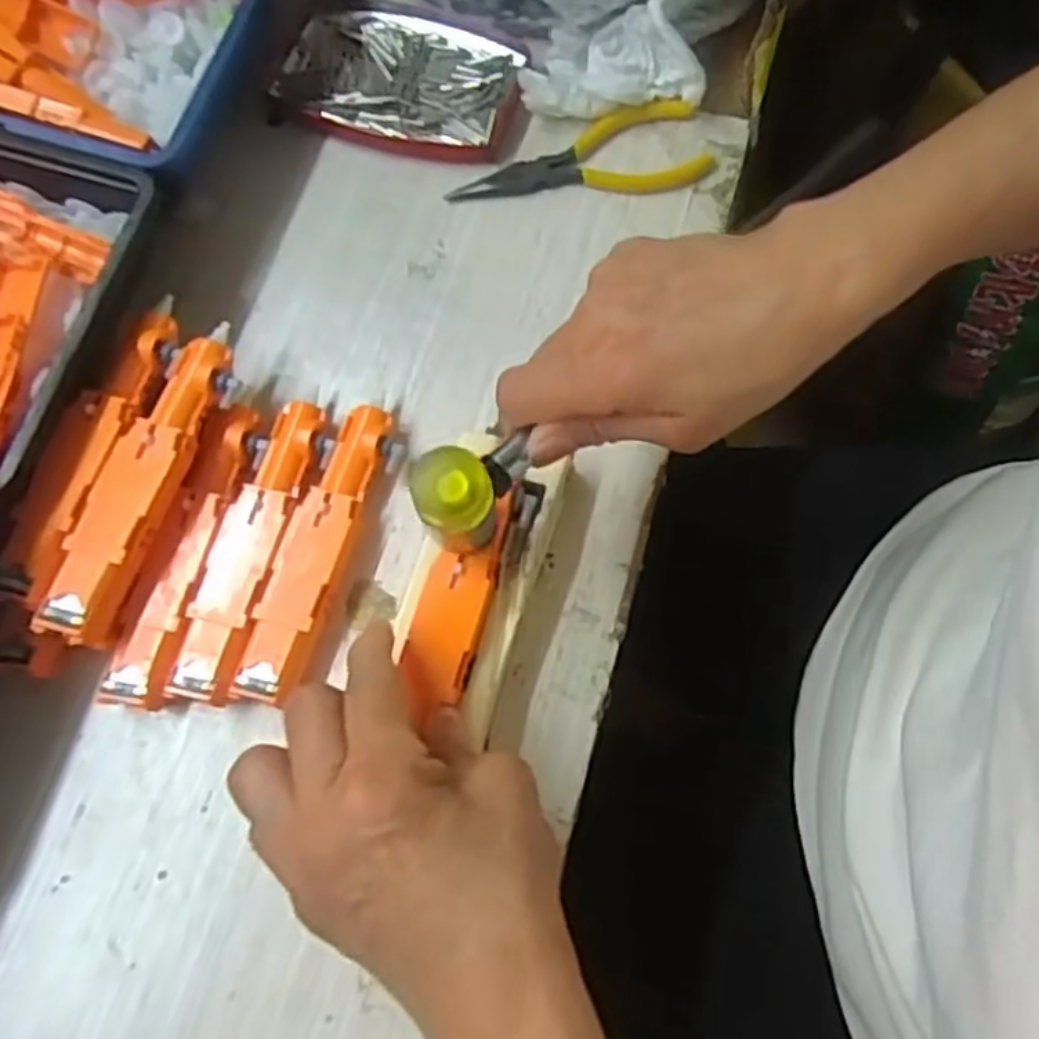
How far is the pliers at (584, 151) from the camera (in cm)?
42.1
